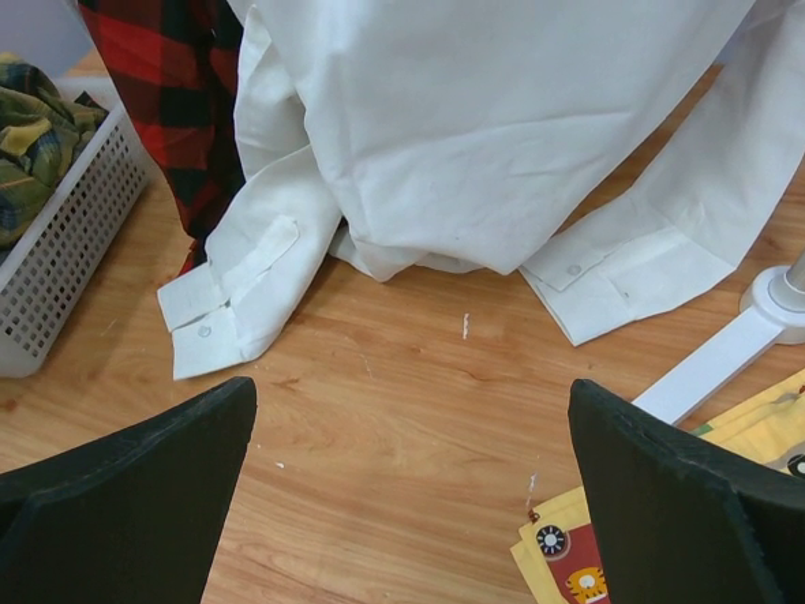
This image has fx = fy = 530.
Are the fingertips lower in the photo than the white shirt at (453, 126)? Yes
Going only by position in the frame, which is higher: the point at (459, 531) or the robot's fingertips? The robot's fingertips
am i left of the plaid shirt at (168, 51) No
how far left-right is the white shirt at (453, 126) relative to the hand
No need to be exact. 2 centimeters to the right
